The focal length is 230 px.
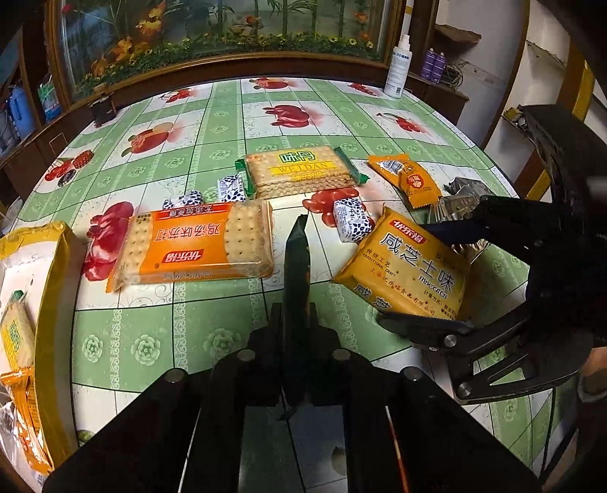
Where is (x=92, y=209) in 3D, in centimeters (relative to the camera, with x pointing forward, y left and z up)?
(17.8, 21.1, 4.2)

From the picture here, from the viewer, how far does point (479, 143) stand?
1.040m

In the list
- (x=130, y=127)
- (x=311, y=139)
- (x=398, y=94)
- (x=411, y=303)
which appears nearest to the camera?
(x=411, y=303)

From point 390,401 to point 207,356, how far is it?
99mm

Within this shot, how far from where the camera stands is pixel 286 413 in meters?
0.101

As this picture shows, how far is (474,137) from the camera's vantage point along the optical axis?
1.066 m

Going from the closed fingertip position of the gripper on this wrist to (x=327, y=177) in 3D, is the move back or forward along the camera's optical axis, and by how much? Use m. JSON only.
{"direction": "forward", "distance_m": 0.058}

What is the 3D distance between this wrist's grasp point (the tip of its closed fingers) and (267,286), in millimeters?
24

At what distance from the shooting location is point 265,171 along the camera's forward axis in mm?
180

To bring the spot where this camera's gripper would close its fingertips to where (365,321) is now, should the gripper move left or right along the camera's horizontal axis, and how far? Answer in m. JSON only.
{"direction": "right", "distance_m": 0.045}

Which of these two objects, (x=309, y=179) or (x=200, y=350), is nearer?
(x=200, y=350)

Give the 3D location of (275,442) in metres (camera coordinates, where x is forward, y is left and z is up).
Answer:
(0.091, 0.009, -0.102)

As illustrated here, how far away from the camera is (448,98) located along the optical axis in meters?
0.957

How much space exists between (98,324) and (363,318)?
0.598ft

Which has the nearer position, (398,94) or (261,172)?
(261,172)

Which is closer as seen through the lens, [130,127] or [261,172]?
[261,172]

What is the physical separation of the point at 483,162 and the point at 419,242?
1.070 ft

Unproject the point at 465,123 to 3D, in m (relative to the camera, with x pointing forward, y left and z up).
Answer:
(1.080, -1.169, 0.849)

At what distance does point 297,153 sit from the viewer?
0.653ft

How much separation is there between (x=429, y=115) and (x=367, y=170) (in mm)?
338

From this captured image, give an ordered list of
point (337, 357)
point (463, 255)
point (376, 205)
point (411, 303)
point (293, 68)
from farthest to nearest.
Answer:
point (293, 68), point (376, 205), point (463, 255), point (411, 303), point (337, 357)

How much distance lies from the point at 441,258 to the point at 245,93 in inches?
16.14

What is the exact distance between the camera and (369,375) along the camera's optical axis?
6.6cm

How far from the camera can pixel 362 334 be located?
13.0 centimetres

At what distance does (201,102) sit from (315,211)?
32.4cm

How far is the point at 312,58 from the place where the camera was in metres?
0.852

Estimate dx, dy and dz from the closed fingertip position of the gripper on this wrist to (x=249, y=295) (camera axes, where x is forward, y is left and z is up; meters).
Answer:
(0.011, 0.026, 0.006)
